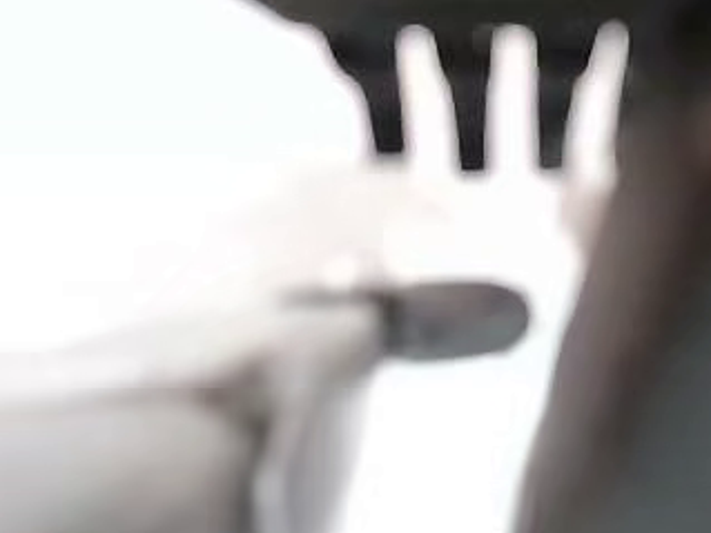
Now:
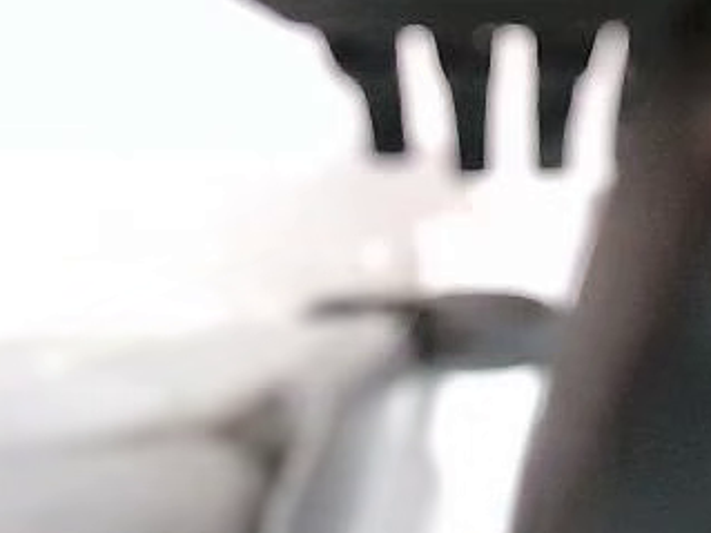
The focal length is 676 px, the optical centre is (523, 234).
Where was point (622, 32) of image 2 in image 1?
on the gripper
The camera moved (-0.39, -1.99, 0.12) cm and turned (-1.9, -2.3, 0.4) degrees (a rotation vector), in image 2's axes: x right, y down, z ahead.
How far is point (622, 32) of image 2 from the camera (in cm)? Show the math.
Same point in image 1: it moves with the camera, so can't triangulate
Depth by eye ~ 6.4 cm
